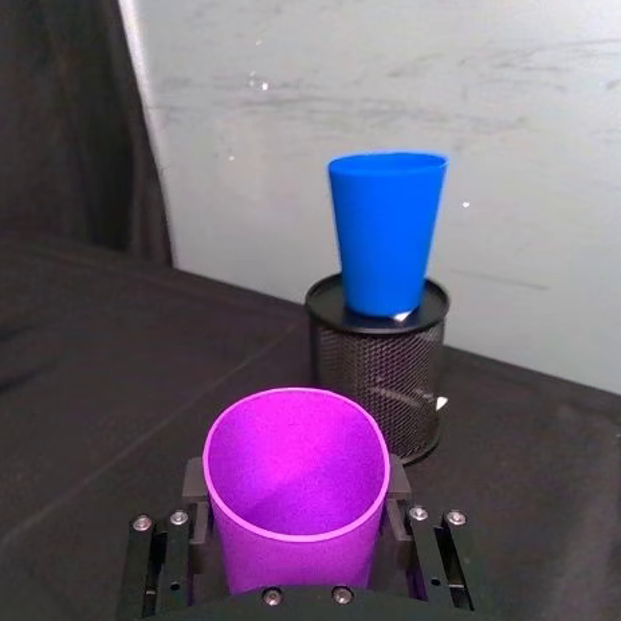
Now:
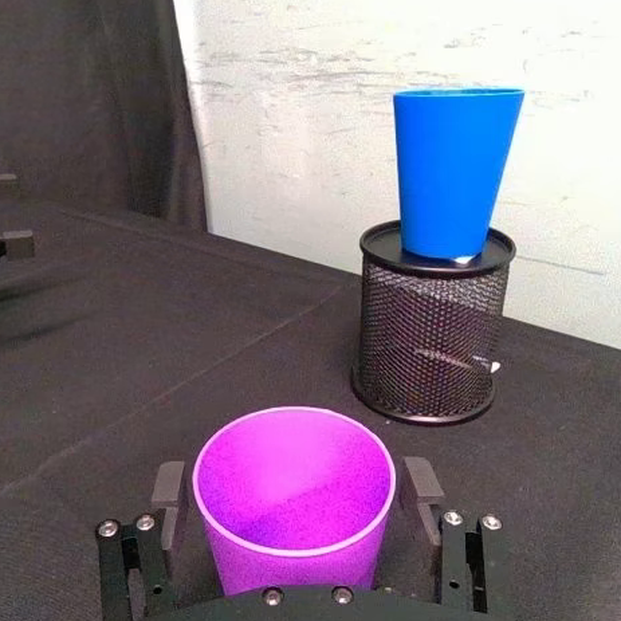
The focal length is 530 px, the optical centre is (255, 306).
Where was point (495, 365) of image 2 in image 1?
[442, 401]
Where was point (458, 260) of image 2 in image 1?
[397, 318]
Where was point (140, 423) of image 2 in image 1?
[104, 483]
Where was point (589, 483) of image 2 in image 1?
[526, 521]
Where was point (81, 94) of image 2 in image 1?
[35, 126]
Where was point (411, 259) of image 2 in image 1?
[353, 319]
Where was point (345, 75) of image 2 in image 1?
[295, 102]
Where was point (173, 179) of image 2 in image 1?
[134, 203]
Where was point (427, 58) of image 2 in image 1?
[373, 86]
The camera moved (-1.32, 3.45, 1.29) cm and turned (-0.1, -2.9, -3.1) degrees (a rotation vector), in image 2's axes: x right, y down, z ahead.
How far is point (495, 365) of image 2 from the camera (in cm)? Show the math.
In image 1: (442, 401)
Lens distortion: small
Without the rotation = (442, 401) rotated by (0.1, 2.9, 3.1) degrees = (467, 413)
Parallax in y = 413 - 365 = 48 px
Pixels from centre = 413 - 306 = 107 px
Depth = (focal length * move down - pixels from centre * move ahead) / parallax = (530 * 3.45 - 107 * 1.29) / 48 = (1828.5 - 138.03) / 48 = 1690.47 / 48 = 35.2 cm
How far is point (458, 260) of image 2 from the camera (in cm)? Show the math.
In image 1: (397, 318)
Lens distortion: small
Without the rotation = (397, 318) rotated by (0.1, 2.9, 3.1) degrees = (425, 326)
Parallax in y = 326 - 260 = 66 px
Pixels from centre = 326 - 306 = 20 px
Depth = (focal length * move down - pixels from centre * move ahead) / parallax = (530 * 3.45 - 20 * 1.29) / 66 = (1828.5 - 25.8) / 66 = 1802.7 / 66 = 27.3 cm
